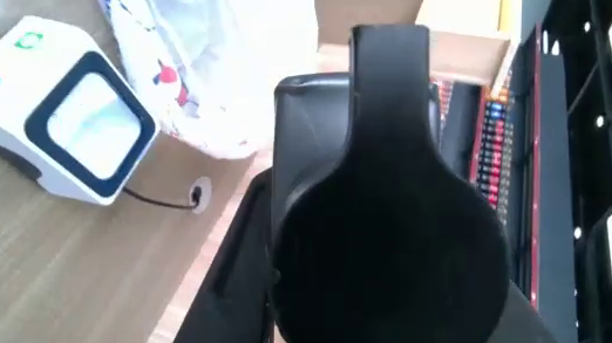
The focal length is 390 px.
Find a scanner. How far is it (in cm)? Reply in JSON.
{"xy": [60, 121], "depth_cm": 26.2}
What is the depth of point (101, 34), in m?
0.343
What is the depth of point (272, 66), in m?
0.486
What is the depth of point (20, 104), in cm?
23.4
